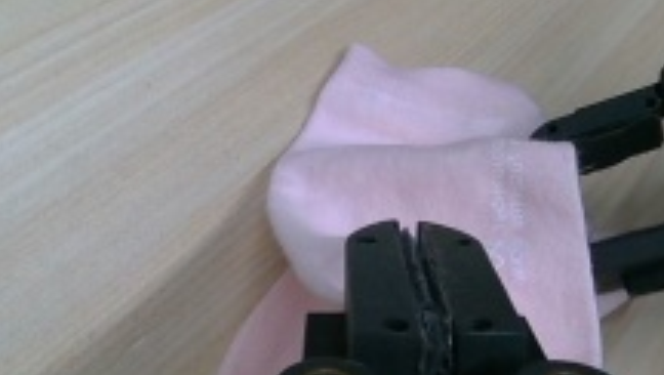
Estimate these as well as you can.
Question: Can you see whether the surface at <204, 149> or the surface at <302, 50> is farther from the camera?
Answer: the surface at <302, 50>

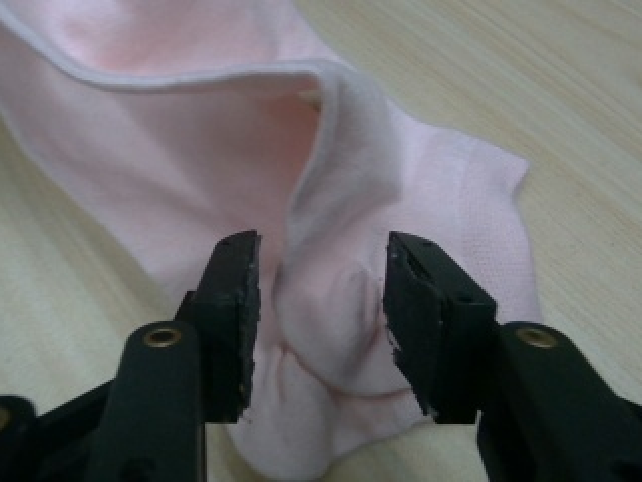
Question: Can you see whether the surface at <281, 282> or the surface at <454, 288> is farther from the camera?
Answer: the surface at <281, 282>

